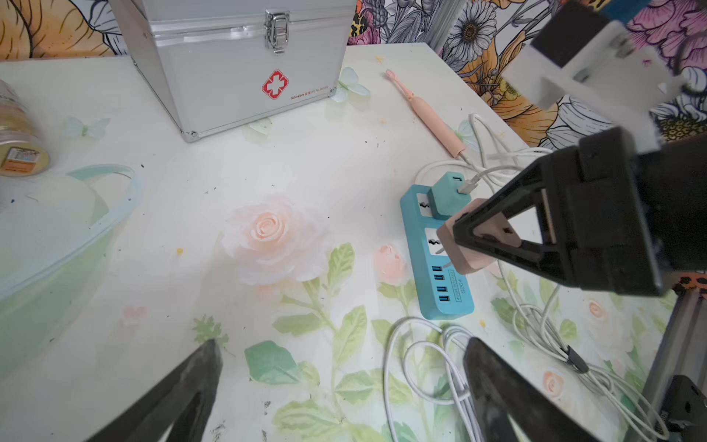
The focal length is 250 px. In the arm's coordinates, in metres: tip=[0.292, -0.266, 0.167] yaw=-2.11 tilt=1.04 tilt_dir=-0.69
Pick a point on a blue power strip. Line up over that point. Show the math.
Blue power strip: pixel (445, 300)
Where the gripper would land: (302, 368)
Gap right in the picture ≈ 0.150 m
Gap up in the picture ≈ 0.062 m
Picture right, in the arm's axes = (cos(yaw), sin(yaw)) = (cos(-2.11), sin(-2.11)) = (-0.513, -0.858)
Picture up, in the arm's axes = (-sin(yaw), cos(yaw)) = (0.858, -0.513)
Move = gap right × picture right + gap up × picture up = 0.150 × (-0.513, -0.858) + 0.062 × (0.858, -0.513) = (-0.024, -0.161) m
New position = tip + move = (0.292, -0.266) + (-0.024, -0.161) = (0.268, -0.427) m
Length of the move = √((-0.024)² + (-0.161)²) = 0.163 m
Lined up before the move (within 0.02 m)? 0.163 ≥ 0.02, so no
